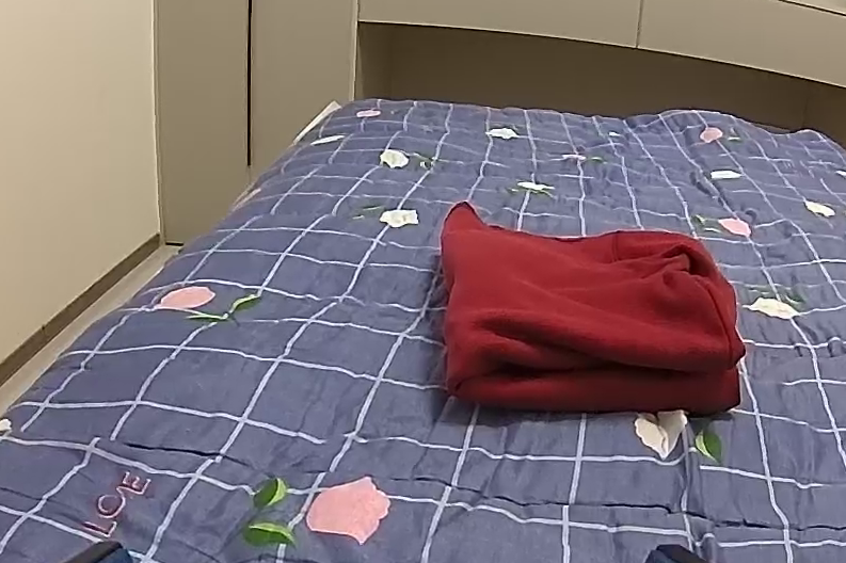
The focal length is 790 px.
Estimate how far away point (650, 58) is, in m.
1.87
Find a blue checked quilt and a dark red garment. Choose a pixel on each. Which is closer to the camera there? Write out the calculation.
Blue checked quilt: pixel (383, 472), depth ≈ 41.7 cm
Dark red garment: pixel (584, 319), depth ≈ 46.9 cm
Compare the depths: 41.7 < 46.9
Closer to the camera: blue checked quilt
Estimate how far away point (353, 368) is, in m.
0.51
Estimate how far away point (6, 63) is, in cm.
133.2
